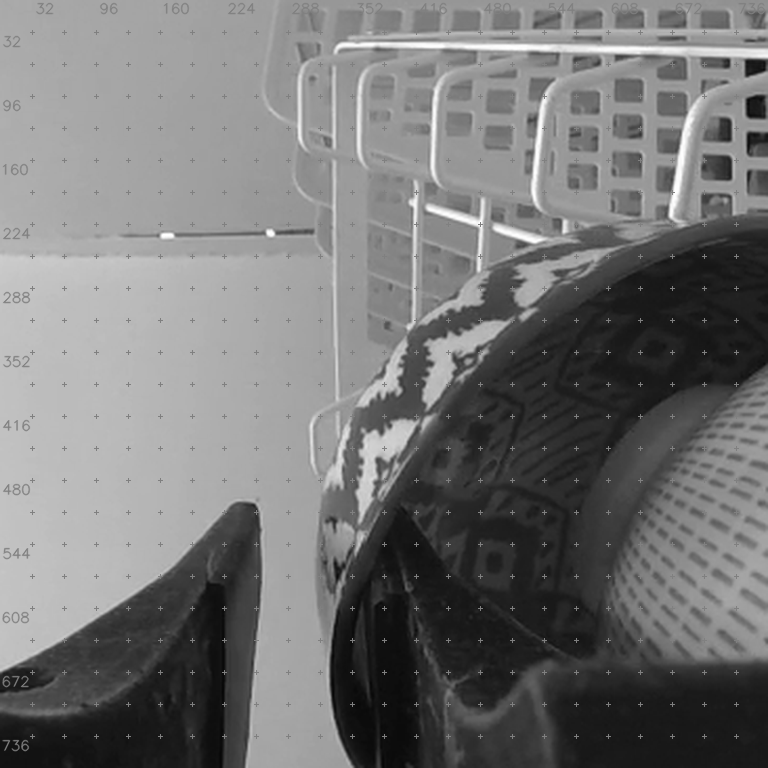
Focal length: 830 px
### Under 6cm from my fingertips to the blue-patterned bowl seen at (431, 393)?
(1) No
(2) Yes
(2)

